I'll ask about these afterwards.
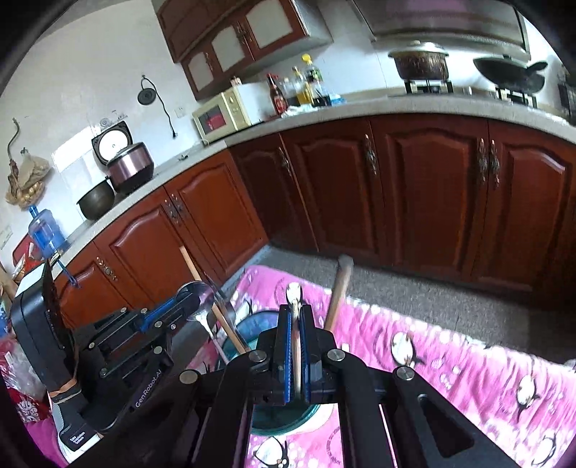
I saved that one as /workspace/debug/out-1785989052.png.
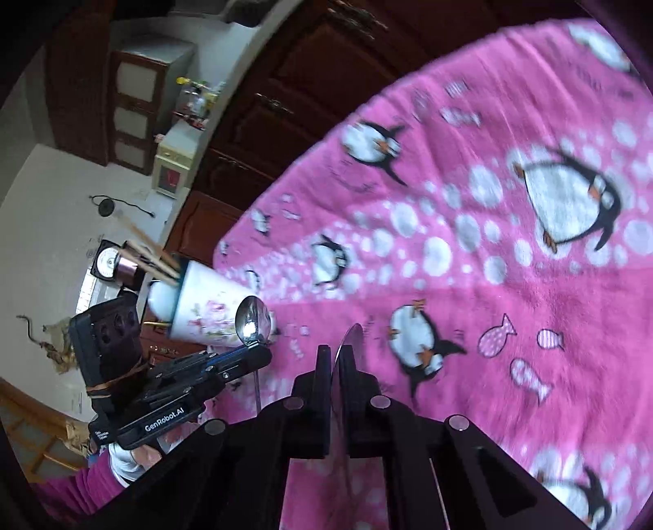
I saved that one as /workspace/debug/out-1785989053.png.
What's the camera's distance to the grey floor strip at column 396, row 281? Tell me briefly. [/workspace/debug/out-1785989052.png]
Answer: Maybe 1.007 m.
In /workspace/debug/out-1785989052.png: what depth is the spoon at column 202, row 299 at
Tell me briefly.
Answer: 0.188 m from the camera.
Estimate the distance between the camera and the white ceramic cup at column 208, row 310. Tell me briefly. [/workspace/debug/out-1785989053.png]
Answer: It's 0.294 m away.
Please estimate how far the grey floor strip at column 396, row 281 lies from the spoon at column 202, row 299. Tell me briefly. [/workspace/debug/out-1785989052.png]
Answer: Around 1.022 m, point to point.
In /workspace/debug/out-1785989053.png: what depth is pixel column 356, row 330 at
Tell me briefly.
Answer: Somewhere near 0.171 m.
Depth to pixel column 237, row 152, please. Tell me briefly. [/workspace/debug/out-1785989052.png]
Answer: Maybe 1.089 m.
